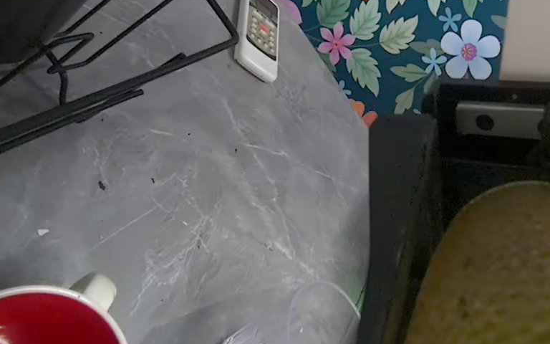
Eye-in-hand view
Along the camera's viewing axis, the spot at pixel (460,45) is 66.2 centimetres out.
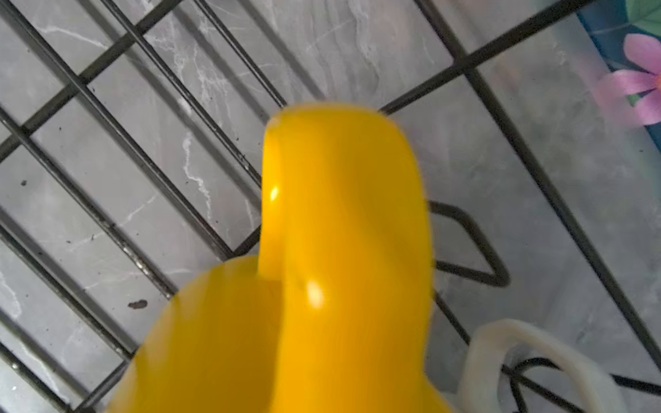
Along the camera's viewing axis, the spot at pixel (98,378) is 14.1 centimetres out.
